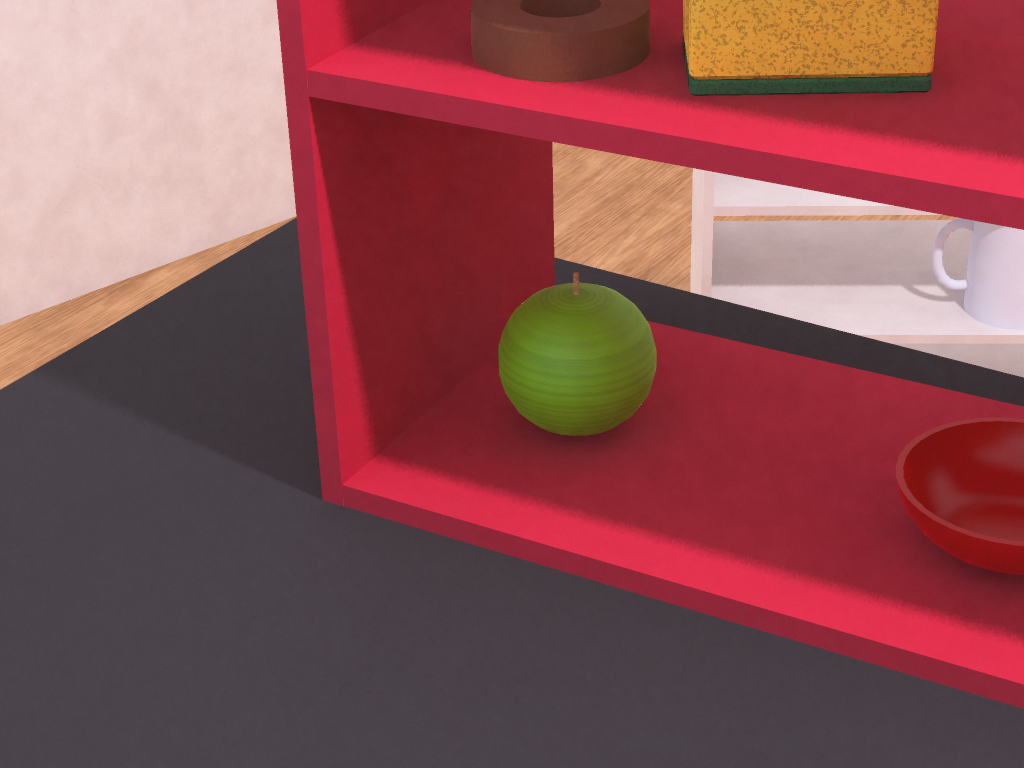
Depth of the sponge at (808,46) from the viewer?
Answer: 0.690 m
Of the surface at (595,331) and the surface at (278,364), which sits deeper in the scene?
Answer: the surface at (278,364)
Does the surface at (744,594) fall at a range of less than 2 m from the camera? Reply YES or NO.
Answer: YES
